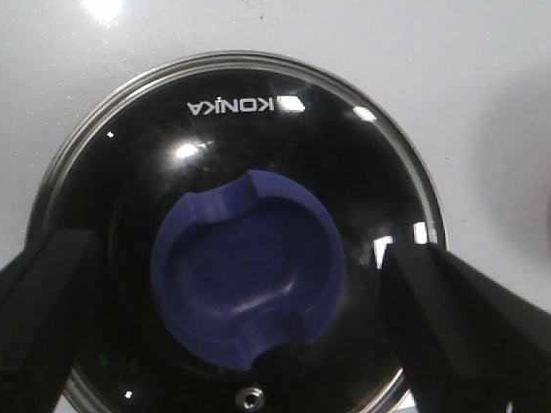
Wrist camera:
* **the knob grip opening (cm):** 5.7
